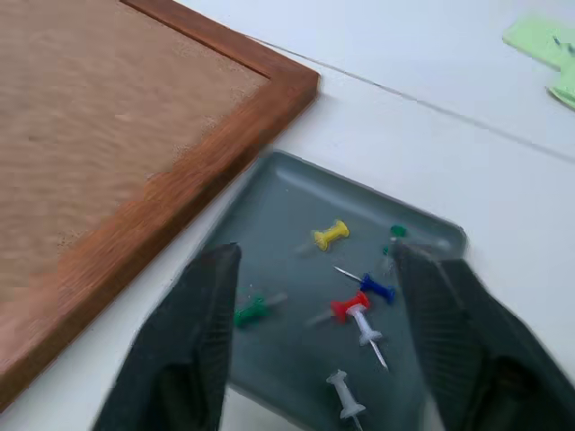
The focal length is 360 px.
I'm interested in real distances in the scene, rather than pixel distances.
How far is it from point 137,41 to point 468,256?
0.204 m

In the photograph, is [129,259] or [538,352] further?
[129,259]

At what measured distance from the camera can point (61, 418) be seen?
109 mm

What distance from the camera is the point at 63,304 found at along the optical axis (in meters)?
0.118

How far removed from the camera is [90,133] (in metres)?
0.157

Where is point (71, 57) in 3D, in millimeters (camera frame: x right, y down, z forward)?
(-110, -83, 182)

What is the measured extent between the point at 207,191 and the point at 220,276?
2.95 inches

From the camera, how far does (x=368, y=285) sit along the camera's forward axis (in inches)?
5.80

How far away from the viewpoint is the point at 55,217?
135 millimetres

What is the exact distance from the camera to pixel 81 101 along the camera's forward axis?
0.166 m

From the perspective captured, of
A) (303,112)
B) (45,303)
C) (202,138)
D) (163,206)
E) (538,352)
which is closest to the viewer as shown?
(538,352)

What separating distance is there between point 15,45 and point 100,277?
147 mm

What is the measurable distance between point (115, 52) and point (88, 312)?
5.51 inches

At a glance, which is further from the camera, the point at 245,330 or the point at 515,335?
the point at 245,330

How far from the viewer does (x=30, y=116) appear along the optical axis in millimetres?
159

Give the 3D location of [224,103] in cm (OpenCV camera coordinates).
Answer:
(-2.9, -5.6, 17.4)

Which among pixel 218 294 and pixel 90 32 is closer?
pixel 218 294

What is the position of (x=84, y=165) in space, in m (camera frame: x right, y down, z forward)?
(-0.083, -0.022, 0.148)

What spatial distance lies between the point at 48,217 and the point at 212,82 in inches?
3.93

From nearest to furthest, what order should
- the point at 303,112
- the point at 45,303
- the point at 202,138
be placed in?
the point at 45,303, the point at 202,138, the point at 303,112

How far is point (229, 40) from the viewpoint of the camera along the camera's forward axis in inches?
7.67

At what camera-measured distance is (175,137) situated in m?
0.160

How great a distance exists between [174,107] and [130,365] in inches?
5.38
